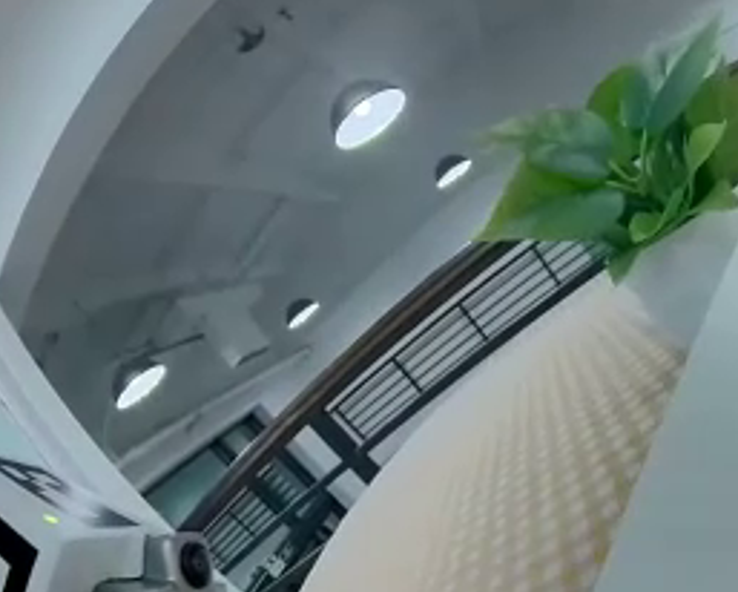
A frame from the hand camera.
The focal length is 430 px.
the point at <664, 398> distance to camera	23.2 centimetres
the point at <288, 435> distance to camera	131.4 centimetres
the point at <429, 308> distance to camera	112.3 centimetres
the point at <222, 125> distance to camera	364.5 centimetres
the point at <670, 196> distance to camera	19.6 centimetres
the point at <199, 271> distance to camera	470.6 centimetres
